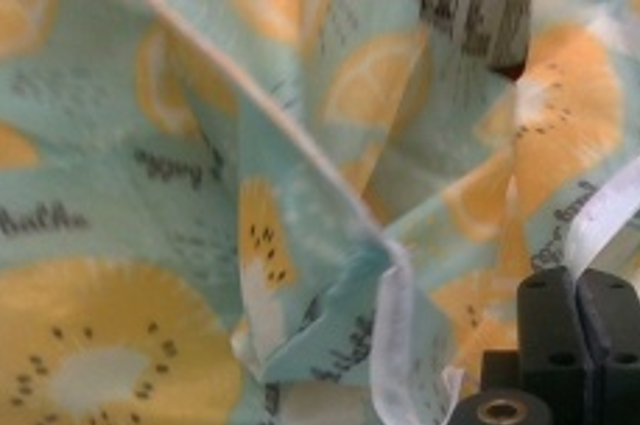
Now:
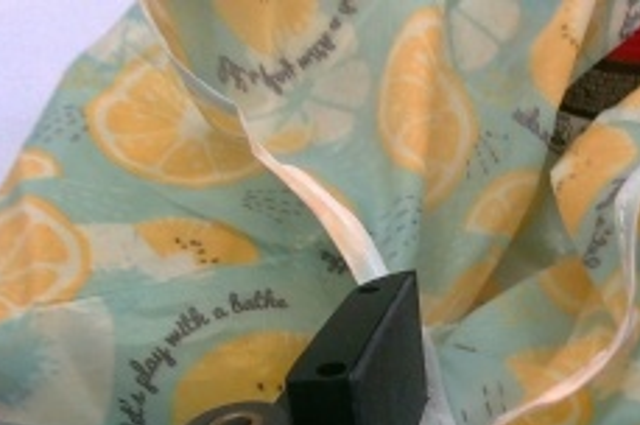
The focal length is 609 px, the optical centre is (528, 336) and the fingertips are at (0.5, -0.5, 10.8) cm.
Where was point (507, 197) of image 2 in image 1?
[376, 75]
